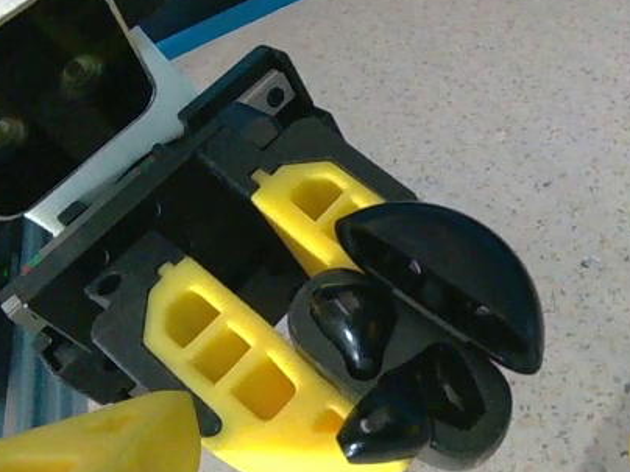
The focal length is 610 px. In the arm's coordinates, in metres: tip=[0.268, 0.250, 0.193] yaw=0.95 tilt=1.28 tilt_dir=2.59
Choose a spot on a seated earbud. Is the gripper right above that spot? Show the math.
Seated earbud: pixel (353, 321)
Where the gripper would land: (424, 442)
Gap right in the picture ≈ -0.013 m
Gap up in the picture ≈ 0.024 m
Picture right, in the arm's axes = (cos(yaw), sin(yaw)) = (cos(0.95), sin(0.95)) = (0.582, 0.813)
Picture up, in the arm's axes = (-sin(yaw), cos(yaw)) = (-0.813, 0.582)
Move = gap right × picture right + gap up × picture up = -0.013 × (0.582, 0.813) + 0.024 × (-0.813, 0.582) = (-0.027, 0.003) m
New position = tip + move = (0.268, 0.250) + (-0.027, 0.003) = (0.241, 0.253) m
Length of the move = √((-0.027)² + 0.003²) = 0.027 m
Lined up (within 0.02 m)? 0.027 ≥ 0.02, so no
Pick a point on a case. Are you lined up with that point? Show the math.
Case: pixel (473, 415)
Where the gripper would land: (424, 442)
Gap right in the picture ≈ 0.006 m
Gap up in the picture ≈ 0.008 m
Picture right, in the arm's axes = (cos(yaw), sin(yaw)) = (cos(0.95), sin(0.95)) = (0.582, 0.813)
Picture up, in the arm's axes = (-sin(yaw), cos(yaw)) = (-0.813, 0.582)
Move = gap right × picture right + gap up × picture up = 0.006 × (0.582, 0.813) + 0.008 × (-0.813, 0.582) = (-0.003, 0.010) m
New position = tip + move = (0.268, 0.250) + (-0.003, 0.010) = (0.265, 0.260) m
Length of the move = √((-0.003)² + 0.010²) = 0.010 m
Lined up (within 0.02 m)? 0.010 < 0.02, so yes
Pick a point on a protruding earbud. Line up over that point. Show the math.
Protruding earbud: pixel (387, 419)
Where the gripper would land: (424, 442)
Gap right in the picture ≈ -0.006 m
Gap up in the picture ≈ 0.003 m
Picture right, in the arm's axes = (cos(yaw), sin(yaw)) = (cos(0.95), sin(0.95)) = (0.582, 0.813)
Picture up, in the arm's axes = (-sin(yaw), cos(yaw)) = (-0.813, 0.582)
Move = gap right × picture right + gap up × picture up = -0.006 × (0.582, 0.813) + 0.003 × (-0.813, 0.582) = (-0.006, -0.003) m
New position = tip + move = (0.268, 0.250) + (-0.006, -0.003) = (0.262, 0.247) m
Length of the move = √((-0.006)² + (-0.003)²) = 0.007 m
Lined up already (within 0.02 m)? 0.007 < 0.02, so yes
